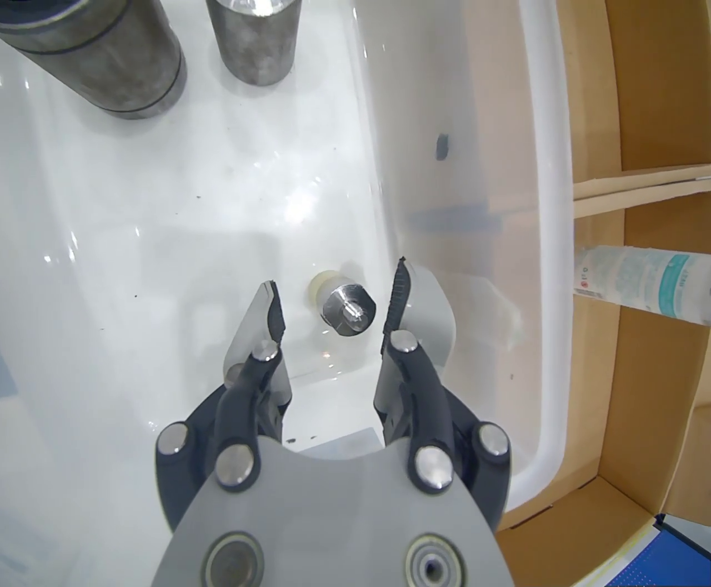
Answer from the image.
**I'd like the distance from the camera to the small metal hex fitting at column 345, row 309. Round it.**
11cm

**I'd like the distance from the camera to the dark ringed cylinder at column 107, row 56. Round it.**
8cm

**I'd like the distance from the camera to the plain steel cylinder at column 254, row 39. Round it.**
10cm

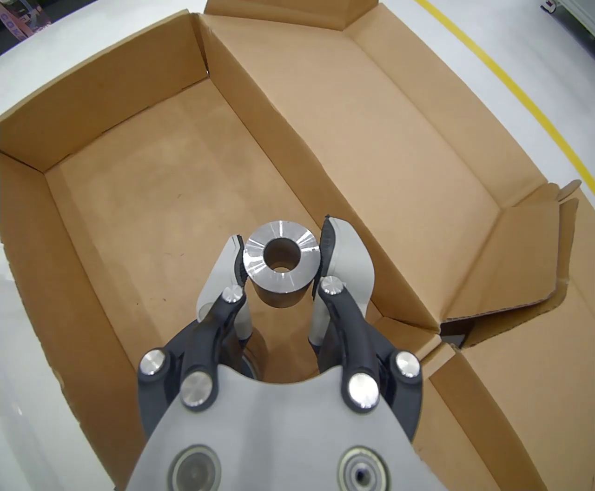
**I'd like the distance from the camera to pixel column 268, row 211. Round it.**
21cm

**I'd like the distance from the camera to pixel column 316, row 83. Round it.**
19cm

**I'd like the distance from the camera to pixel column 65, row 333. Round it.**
14cm

